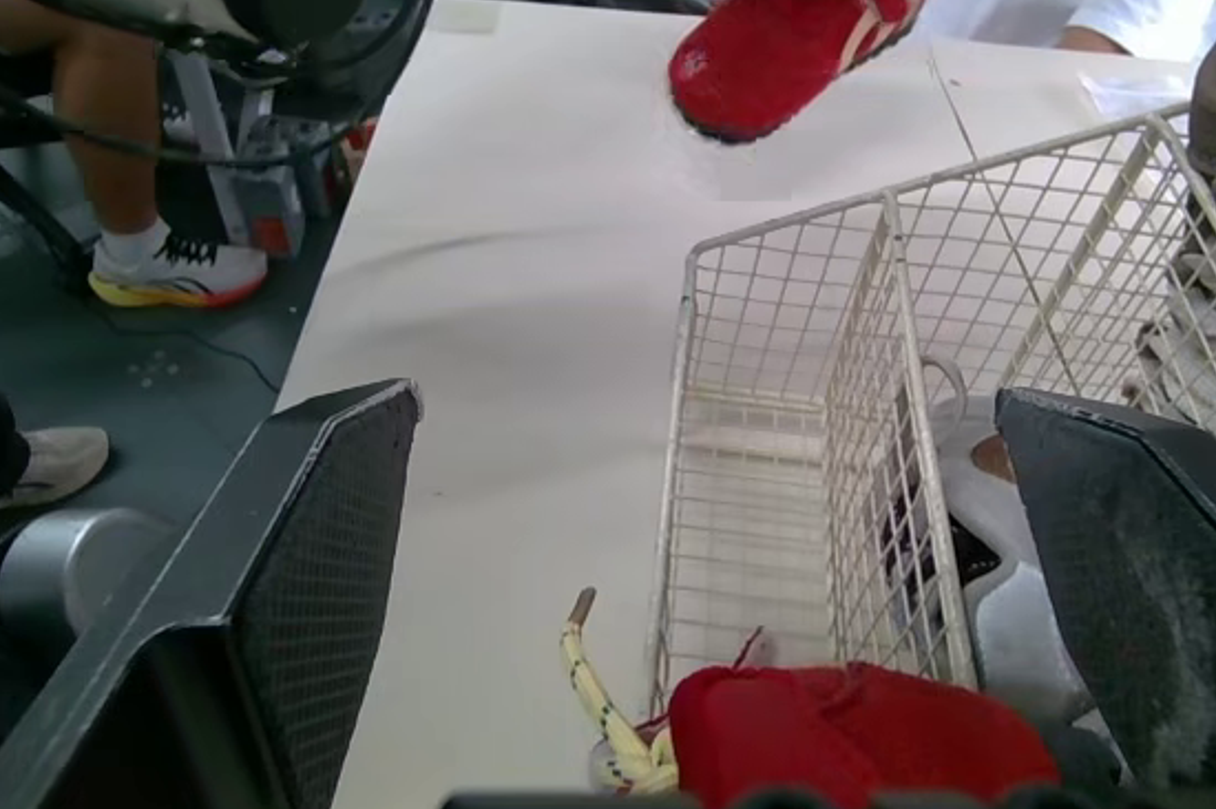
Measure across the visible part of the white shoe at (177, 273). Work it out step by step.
True size ≈ 10.7 cm
Edges: (177, 235), (177, 306)
Apparent size = 306 - 235 = 71 px
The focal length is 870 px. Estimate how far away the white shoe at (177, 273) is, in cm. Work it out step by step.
Depth = focal length × true size / apparent size = 870 × 10.7 / 71 = 131.1 cm
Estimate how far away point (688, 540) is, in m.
0.340
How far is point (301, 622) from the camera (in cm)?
6.8
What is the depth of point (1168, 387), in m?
0.240
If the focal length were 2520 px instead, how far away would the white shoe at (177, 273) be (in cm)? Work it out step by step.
Depth = focal length × true size / apparent size = 2520 × 10.7 / 71 = 379.8 cm
